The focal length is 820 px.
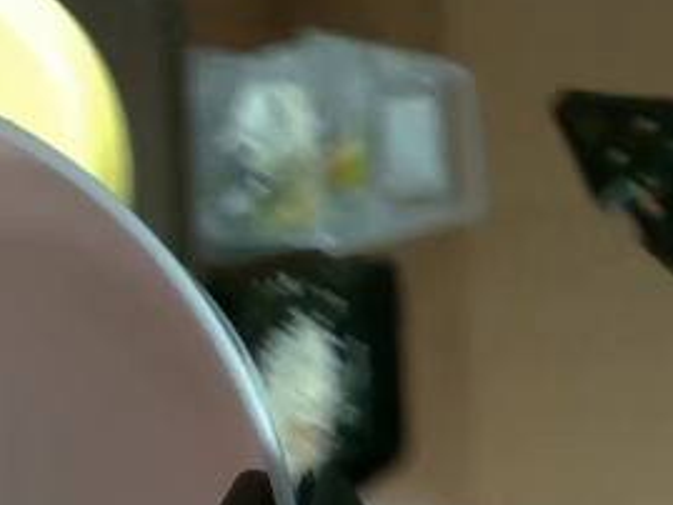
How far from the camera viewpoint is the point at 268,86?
57.7 cm

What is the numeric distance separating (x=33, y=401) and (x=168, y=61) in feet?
1.356

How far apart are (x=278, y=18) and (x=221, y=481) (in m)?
0.572

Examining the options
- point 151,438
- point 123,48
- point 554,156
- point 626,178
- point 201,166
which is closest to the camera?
point 151,438

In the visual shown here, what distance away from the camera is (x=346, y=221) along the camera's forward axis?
2.121ft

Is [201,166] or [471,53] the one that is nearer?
[201,166]

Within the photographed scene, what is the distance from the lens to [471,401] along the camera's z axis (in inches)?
41.02

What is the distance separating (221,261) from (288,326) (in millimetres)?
106

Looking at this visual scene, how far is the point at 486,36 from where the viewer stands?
98.0 centimetres

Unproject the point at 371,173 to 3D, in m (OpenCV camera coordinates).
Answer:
(0.028, -0.066, 0.676)

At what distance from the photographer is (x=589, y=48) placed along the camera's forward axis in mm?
928

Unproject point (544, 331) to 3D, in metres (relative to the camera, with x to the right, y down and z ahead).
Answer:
(0.245, 0.093, 0.993)

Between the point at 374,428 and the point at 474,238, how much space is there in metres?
0.359

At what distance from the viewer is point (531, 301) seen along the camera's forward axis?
0.995m

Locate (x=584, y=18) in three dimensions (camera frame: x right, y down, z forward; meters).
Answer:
(0.278, -0.265, 0.927)

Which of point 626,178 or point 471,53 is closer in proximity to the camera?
point 626,178

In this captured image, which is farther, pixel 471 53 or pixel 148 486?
pixel 471 53

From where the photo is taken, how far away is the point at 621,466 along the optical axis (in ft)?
3.177

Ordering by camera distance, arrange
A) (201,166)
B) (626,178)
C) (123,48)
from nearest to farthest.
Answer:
(626,178) → (123,48) → (201,166)

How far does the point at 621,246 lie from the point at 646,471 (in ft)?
0.847

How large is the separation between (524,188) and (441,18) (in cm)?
22.8

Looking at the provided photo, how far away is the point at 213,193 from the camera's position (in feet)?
1.761

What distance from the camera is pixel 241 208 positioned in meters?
0.554
